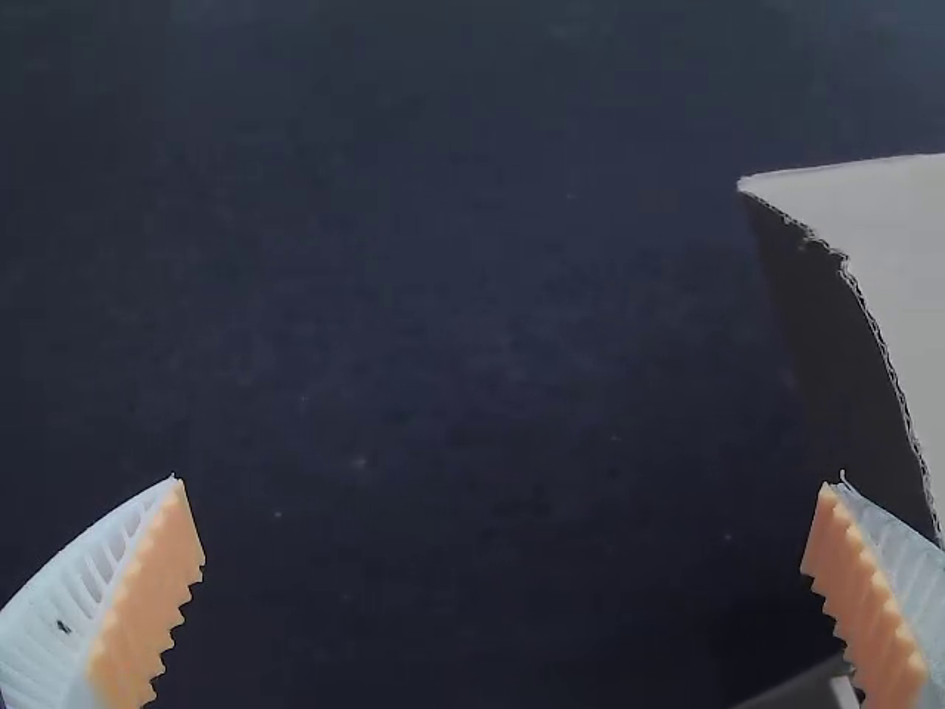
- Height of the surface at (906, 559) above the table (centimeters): 18.0
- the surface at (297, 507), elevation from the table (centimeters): 0.0
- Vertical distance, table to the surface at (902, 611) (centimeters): 18.6
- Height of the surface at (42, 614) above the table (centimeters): 17.6
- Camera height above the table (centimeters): 27.6
